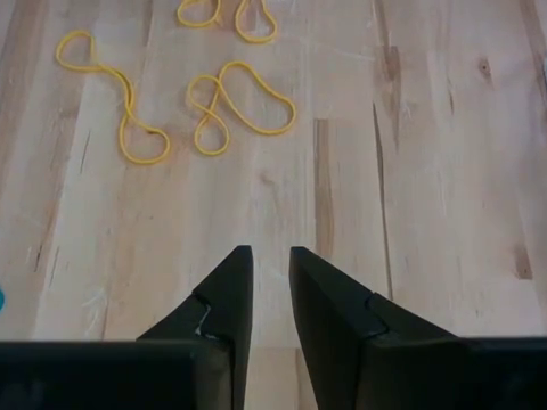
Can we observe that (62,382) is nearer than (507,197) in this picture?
Yes

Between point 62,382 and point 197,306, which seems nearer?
point 62,382

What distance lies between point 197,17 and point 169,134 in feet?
0.359

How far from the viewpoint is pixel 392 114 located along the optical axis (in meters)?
0.273

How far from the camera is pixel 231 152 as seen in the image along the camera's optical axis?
26.1cm

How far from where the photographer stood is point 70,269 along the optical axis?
23.3cm

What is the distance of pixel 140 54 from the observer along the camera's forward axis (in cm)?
28.7

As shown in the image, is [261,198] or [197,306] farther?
[261,198]

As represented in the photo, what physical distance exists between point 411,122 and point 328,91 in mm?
63

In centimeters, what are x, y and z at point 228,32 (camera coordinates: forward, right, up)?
(29.4, -3.6, 13.9)

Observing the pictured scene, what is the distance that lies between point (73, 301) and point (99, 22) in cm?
22.7

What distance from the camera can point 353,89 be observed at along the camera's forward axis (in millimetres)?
279

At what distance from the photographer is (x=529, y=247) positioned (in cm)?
24.4

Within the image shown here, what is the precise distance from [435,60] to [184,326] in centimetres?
29.4

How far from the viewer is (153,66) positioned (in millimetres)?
283

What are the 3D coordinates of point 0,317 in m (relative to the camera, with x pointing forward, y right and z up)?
(0.222, -0.174, -0.072)

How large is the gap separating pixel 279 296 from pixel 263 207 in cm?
5.9

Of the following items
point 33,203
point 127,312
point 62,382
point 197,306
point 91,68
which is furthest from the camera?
point 91,68

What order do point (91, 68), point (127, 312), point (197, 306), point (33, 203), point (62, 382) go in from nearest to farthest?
1. point (62, 382)
2. point (197, 306)
3. point (127, 312)
4. point (33, 203)
5. point (91, 68)

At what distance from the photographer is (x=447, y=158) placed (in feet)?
0.860

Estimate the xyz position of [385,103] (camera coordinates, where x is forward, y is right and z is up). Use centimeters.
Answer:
(27.5, 8.1, 7.4)

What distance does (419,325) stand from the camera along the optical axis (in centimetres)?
6.5

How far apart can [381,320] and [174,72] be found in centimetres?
26.6
